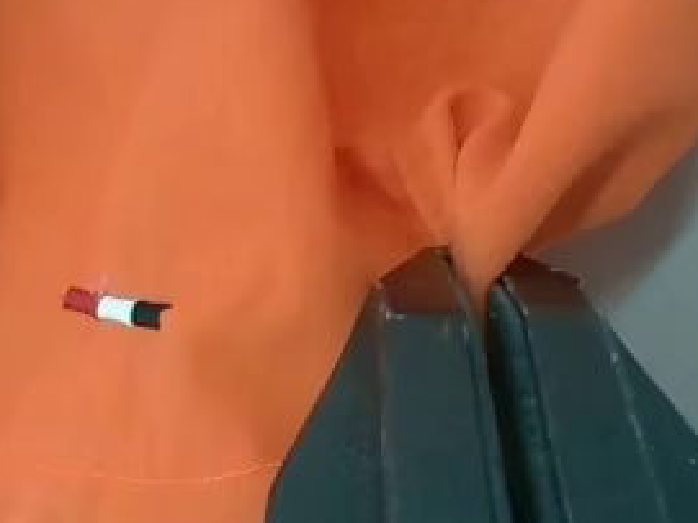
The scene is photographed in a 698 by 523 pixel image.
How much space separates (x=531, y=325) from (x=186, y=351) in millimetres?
48

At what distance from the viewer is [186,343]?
0.113 m

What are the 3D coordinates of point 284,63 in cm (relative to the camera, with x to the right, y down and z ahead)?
(-0.7, -2.0, 10.4)

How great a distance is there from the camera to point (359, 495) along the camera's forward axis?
2.59 inches

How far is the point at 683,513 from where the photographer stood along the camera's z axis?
0.211 ft

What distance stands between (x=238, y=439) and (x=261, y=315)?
0.55 inches

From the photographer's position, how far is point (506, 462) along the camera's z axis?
7.2 centimetres

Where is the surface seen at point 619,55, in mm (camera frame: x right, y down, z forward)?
(25, -19, 92)

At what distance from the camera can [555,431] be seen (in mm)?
69

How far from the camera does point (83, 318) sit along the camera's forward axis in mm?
128

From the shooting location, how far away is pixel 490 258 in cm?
8.7

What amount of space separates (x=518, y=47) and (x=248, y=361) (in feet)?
0.140

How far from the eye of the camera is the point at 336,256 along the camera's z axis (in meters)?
0.099

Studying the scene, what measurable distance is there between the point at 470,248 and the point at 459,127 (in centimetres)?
1.7

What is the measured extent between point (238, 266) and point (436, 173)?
0.95 inches

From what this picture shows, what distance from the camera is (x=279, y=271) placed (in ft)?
0.335

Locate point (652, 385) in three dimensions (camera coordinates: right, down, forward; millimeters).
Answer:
(22, 9, 72)
